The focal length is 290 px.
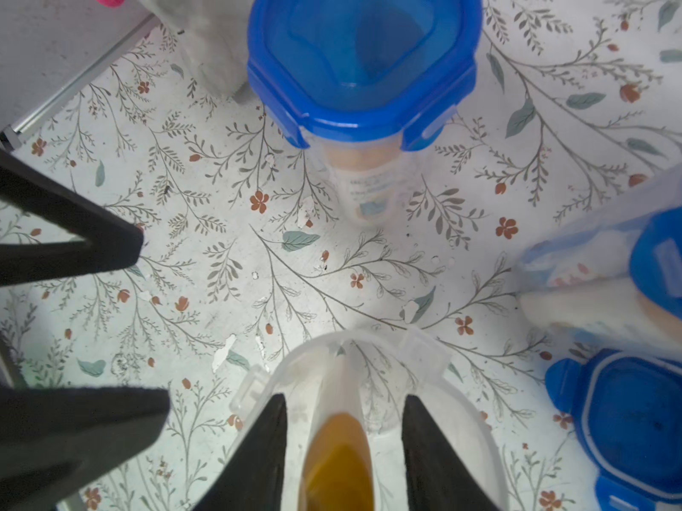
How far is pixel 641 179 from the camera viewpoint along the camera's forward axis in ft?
0.718

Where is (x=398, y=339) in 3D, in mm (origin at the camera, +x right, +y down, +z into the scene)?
(44, 60, 222)

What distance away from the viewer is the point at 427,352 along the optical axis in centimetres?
21.6

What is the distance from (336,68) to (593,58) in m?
0.278

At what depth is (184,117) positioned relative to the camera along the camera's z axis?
0.933ft

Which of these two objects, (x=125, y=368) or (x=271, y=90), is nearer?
(x=271, y=90)

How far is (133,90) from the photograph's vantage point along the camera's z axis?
299mm

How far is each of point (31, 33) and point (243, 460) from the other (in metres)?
0.499

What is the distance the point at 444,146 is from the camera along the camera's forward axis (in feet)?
0.803

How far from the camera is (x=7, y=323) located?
26.9 centimetres

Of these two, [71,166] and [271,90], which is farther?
[71,166]

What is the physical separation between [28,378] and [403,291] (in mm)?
334

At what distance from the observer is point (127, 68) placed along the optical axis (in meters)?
0.306

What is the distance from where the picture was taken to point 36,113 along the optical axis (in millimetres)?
315

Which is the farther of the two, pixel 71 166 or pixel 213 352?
pixel 71 166

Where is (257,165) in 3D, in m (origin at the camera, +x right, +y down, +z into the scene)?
(-0.078, -0.078, 0.265)

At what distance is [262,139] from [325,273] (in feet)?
0.442

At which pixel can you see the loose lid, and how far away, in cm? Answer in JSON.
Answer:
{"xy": [647, 425], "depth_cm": 19.1}
